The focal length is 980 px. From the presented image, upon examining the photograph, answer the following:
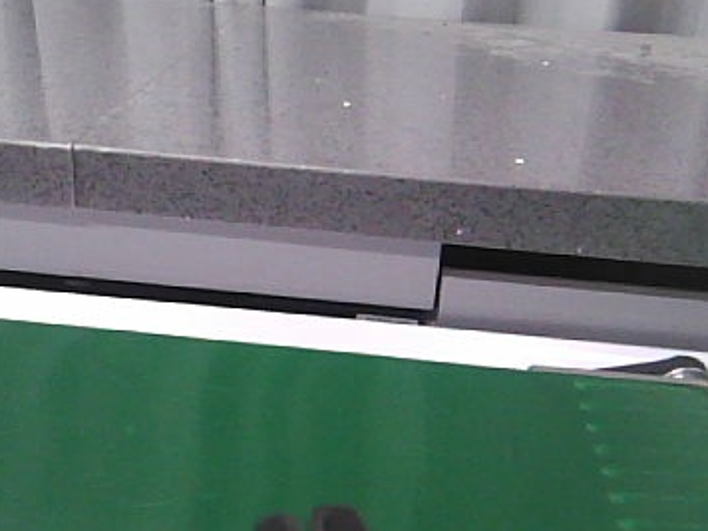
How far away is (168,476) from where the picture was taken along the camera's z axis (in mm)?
320

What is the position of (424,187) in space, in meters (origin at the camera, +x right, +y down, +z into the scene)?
(0.040, -0.044, 0.566)

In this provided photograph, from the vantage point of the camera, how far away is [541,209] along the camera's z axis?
567mm

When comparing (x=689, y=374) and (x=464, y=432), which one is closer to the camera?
(x=464, y=432)

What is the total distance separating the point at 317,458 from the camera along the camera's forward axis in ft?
1.11

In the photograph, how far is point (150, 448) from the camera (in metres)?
0.33

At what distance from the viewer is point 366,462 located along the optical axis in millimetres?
337

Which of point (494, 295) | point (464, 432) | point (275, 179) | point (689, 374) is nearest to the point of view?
point (464, 432)

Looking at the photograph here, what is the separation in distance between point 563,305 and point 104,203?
0.931 feet

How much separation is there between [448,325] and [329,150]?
0.13m

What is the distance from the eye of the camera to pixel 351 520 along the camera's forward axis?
0.11 m

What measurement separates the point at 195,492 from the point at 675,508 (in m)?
0.16

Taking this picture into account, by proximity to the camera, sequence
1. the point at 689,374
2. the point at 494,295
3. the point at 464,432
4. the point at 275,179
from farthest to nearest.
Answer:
the point at 494,295
the point at 275,179
the point at 689,374
the point at 464,432

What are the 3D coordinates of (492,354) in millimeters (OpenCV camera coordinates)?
(81, 52, 576)

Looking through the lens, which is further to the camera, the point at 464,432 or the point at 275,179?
the point at 275,179

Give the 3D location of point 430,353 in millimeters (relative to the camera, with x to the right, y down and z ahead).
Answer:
(44, 51, 569)

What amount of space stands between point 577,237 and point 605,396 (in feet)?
0.63

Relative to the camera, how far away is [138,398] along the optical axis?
1.194ft

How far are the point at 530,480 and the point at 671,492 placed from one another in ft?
0.16

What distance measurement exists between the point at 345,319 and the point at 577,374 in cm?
22.0

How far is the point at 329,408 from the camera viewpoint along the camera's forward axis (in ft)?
1.21

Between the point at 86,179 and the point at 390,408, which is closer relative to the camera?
the point at 390,408

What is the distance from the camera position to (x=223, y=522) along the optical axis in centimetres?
30.0
